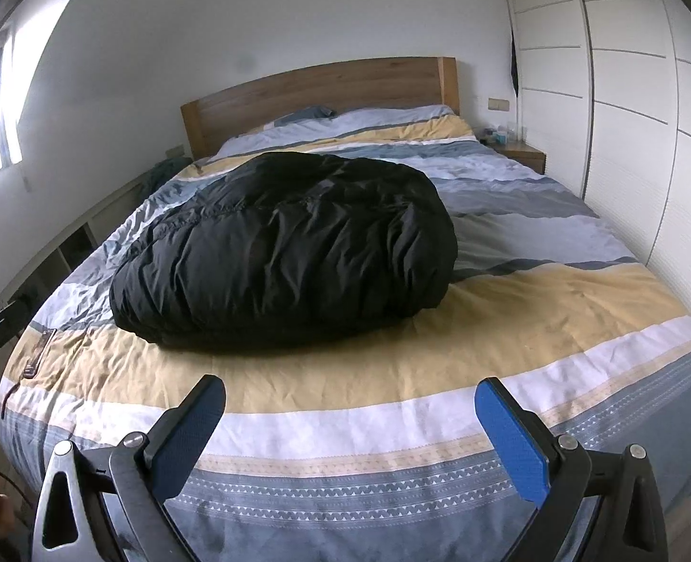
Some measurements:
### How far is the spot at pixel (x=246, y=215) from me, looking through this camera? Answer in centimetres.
~33.0 cm.

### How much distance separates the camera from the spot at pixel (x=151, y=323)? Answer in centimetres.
~32.7 cm.

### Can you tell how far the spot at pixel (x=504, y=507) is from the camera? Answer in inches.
~6.3 in.

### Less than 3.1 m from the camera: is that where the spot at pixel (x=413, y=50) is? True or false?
True.

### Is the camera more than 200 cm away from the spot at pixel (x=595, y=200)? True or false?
False.

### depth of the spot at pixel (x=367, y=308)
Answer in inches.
~12.0 in.

